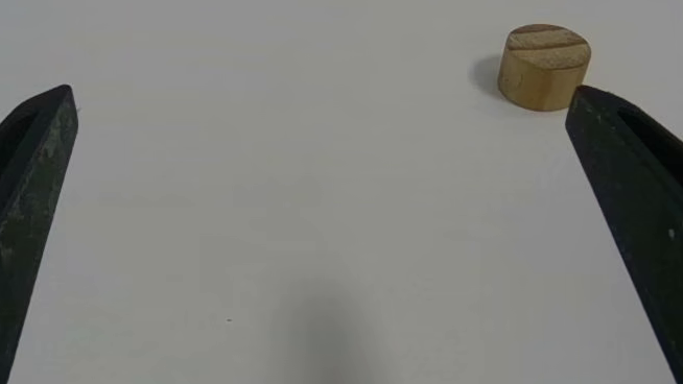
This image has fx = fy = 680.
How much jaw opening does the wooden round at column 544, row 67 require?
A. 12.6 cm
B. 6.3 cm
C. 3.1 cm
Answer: C
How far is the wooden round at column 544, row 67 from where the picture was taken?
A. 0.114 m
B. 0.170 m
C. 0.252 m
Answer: C
